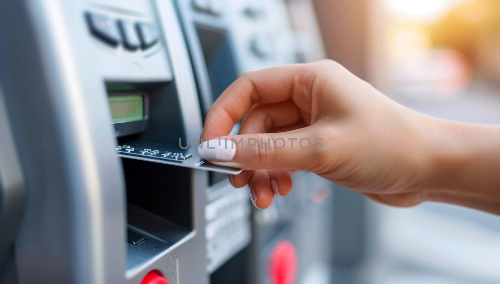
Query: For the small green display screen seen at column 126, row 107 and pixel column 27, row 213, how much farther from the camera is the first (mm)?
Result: Approximately 50 mm
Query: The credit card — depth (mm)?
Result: Approximately 262 mm
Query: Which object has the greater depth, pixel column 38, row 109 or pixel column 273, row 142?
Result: Pixel column 273, row 142
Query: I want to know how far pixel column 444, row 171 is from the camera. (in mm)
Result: Approximately 335 mm
